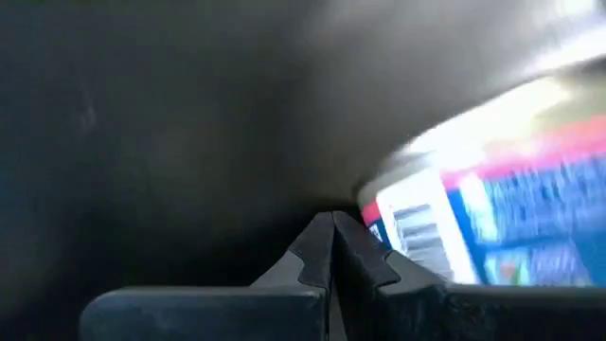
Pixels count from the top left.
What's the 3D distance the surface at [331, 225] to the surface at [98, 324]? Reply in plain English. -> Approximately 6.5 centimetres.
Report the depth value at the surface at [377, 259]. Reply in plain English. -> Close to 7.0 centimetres.
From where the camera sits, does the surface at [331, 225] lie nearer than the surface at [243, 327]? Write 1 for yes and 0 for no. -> 0
